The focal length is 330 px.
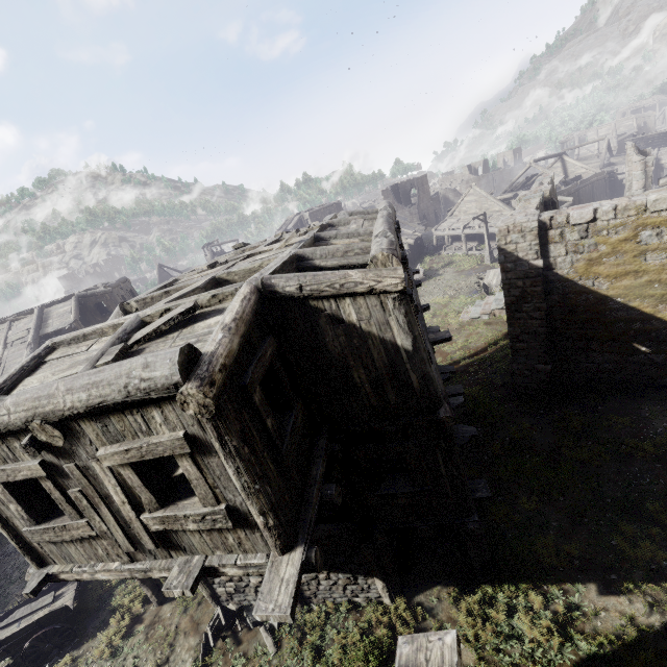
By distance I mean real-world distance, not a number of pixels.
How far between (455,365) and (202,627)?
1584 cm

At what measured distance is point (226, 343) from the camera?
419 cm

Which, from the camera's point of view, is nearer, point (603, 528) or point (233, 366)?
point (233, 366)

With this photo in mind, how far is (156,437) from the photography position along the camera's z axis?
3990 mm

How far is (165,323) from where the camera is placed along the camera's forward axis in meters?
5.19

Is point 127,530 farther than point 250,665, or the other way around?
point 250,665

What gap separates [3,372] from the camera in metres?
20.8

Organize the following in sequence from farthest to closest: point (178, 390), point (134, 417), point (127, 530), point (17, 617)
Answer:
point (17, 617), point (127, 530), point (134, 417), point (178, 390)

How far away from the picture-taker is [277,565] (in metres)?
4.32

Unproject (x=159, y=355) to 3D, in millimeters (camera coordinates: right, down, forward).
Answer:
(-1916, 247, 3682)

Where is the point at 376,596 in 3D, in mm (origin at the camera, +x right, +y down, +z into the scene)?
(1054, 6411, 8125)

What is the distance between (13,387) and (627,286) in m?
15.9

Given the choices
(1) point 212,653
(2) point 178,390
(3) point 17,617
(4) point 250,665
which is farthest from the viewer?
(3) point 17,617

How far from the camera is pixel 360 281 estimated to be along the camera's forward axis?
521 centimetres

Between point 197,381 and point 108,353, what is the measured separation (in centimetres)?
244

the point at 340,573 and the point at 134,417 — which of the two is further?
the point at 340,573

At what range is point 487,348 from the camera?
19.3 m

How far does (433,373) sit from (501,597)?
577 centimetres

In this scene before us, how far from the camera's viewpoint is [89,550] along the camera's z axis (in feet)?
17.2

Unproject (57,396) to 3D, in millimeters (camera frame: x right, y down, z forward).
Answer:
(-3279, 750, 3967)

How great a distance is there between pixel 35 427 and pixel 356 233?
25.5ft

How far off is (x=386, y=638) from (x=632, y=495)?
7326 millimetres

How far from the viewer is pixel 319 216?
50.5 m
